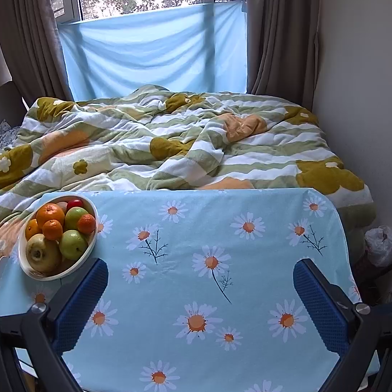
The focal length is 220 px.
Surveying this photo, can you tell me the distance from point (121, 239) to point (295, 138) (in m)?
0.806

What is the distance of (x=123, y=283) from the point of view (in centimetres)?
32.7

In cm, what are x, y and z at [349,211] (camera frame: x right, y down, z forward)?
(43.0, 4.3, 51.3)

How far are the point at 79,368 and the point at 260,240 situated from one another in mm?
372

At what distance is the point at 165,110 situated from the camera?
111.8cm

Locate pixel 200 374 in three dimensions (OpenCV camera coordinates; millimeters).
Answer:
(5, 239, 227)

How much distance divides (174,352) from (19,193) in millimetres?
879

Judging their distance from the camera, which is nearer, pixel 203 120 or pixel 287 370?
pixel 287 370

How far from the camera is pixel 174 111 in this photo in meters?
1.112

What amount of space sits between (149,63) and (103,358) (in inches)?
62.66

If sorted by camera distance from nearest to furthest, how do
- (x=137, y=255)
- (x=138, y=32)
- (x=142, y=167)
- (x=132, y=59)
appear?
(x=137, y=255), (x=142, y=167), (x=138, y=32), (x=132, y=59)

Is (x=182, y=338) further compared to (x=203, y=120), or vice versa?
(x=203, y=120)

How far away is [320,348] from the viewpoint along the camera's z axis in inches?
9.02

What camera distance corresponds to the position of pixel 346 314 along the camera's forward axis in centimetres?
6.1

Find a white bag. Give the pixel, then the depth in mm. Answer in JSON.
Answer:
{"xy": [380, 244], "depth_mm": 589}

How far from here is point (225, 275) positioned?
0.331m

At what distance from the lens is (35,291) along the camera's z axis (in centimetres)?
30.6

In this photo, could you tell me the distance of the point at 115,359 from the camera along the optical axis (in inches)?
9.42

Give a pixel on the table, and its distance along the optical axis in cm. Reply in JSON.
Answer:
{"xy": [270, 251], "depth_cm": 35.4}
